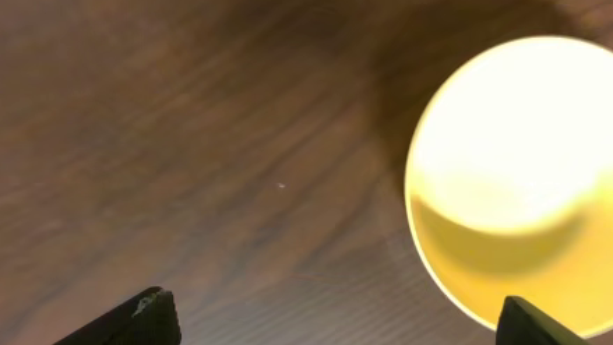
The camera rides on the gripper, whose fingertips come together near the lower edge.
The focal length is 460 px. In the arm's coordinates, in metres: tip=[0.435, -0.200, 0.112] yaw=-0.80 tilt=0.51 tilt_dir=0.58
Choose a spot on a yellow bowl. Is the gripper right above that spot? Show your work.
Yellow bowl: pixel (550, 186)
Where the gripper would land: (305, 256)
Offset right in the image: about 0.121 m
Offset up in the image: about 0.034 m
Image right, in the arm's axes = (cos(yaw), sin(yaw)) = (cos(-0.80), sin(-0.80)) = (0.697, -0.717)
Image up, in the arm's axes = (-sin(yaw), cos(yaw)) = (0.717, 0.697)
Move = offset right * image right + offset up * image up = 0.121 * (0.697, -0.717) + 0.034 * (0.717, 0.697) = (0.109, -0.063) m
Target = tip + move = (0.435, -0.200) + (0.109, -0.063) = (0.544, -0.263) m
Length of the move = sqrt(0.109^2 + (-0.063)^2) = 0.126 m
Lined up (within 0.02 m)? 0.126 >= 0.02, so no
